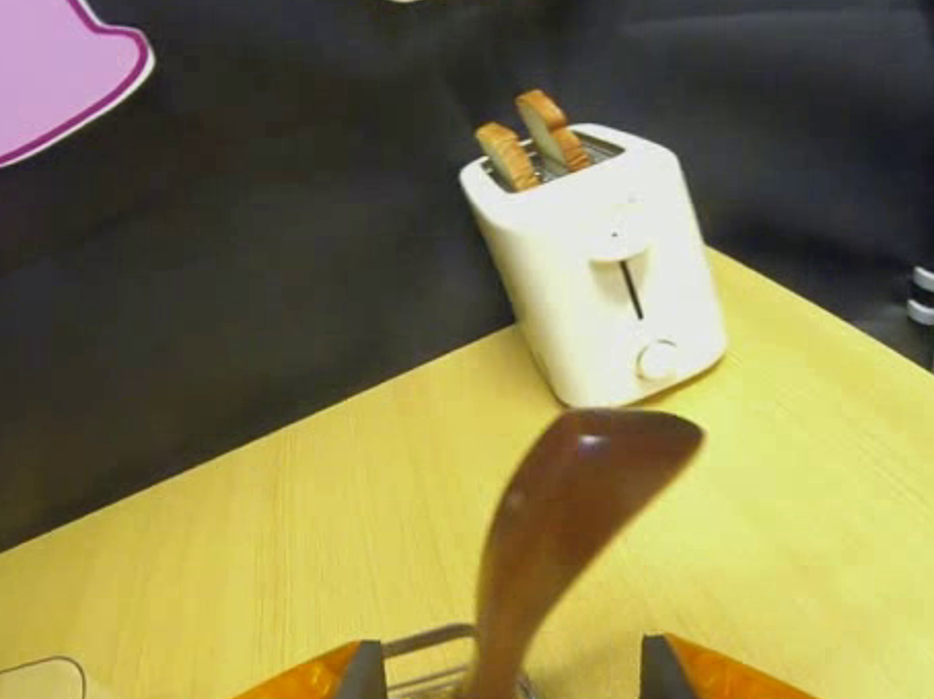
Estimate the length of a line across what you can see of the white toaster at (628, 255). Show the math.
True size ≈ 11.9 cm
Edges: (511, 300), (700, 228)
Size in pixels = sqrt((700 - 511)^2 + (300 - 228)^2) = 202 px
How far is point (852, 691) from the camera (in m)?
0.21
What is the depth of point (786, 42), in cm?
42.2
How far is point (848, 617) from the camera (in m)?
0.24
